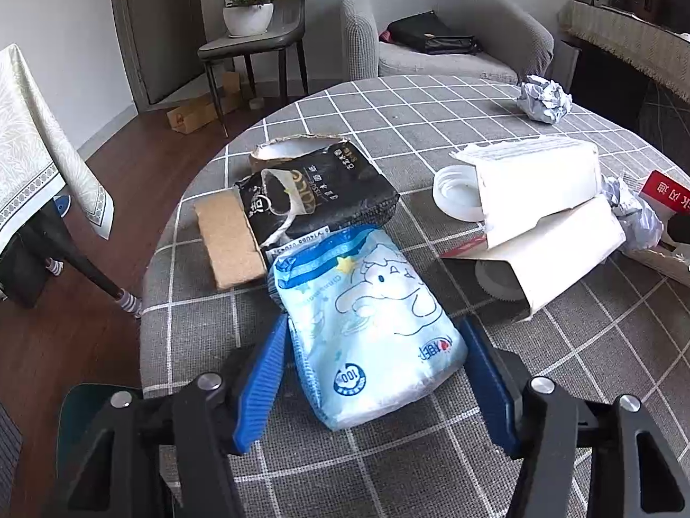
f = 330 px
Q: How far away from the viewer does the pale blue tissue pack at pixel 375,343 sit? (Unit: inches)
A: Roughly 4.0 in.
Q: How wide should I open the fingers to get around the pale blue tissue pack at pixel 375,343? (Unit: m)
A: I'd say 0.053 m.
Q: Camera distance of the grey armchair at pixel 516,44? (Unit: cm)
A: Roughly 91.4 cm.
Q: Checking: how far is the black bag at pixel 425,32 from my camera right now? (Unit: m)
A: About 1.056 m from the camera.
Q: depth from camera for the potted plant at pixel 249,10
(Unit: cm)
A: About 101.1 cm.
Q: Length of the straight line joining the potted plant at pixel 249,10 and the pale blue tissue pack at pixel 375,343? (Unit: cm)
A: About 140.7 cm.
